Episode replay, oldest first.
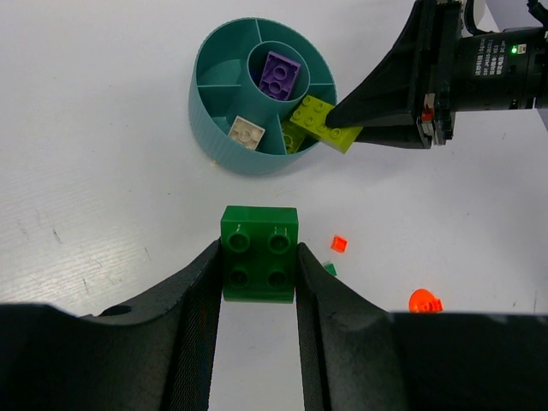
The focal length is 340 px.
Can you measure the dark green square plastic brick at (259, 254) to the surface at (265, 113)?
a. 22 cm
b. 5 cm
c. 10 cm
a.
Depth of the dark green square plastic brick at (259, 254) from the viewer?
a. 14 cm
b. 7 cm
a.
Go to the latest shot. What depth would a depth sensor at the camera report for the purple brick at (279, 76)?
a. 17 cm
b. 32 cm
b.
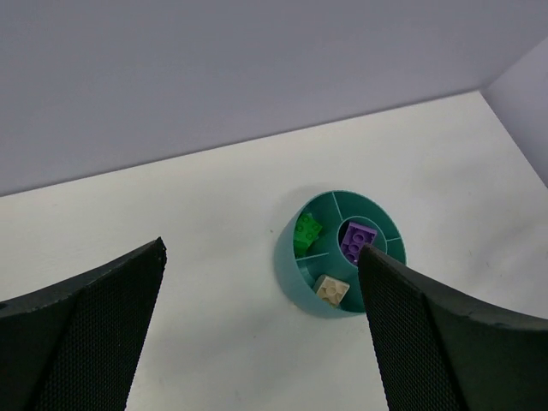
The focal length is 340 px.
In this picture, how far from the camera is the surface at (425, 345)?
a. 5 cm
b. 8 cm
b.
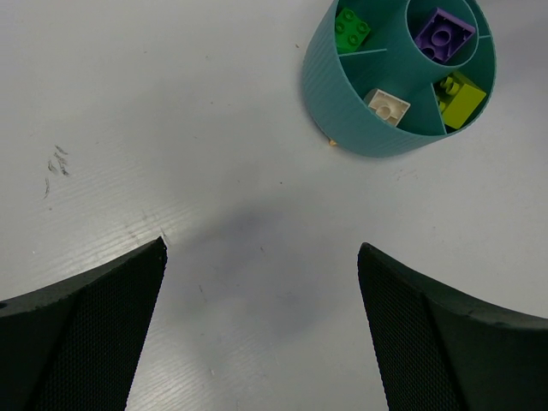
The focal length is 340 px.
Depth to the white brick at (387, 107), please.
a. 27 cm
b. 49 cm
a.
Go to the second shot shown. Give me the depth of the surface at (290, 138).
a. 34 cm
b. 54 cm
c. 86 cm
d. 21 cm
b.
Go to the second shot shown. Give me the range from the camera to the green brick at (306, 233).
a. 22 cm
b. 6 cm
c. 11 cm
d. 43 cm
d.
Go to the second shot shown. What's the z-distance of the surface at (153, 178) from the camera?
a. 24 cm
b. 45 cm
b.
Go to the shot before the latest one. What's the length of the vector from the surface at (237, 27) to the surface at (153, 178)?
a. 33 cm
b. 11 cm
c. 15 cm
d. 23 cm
d.
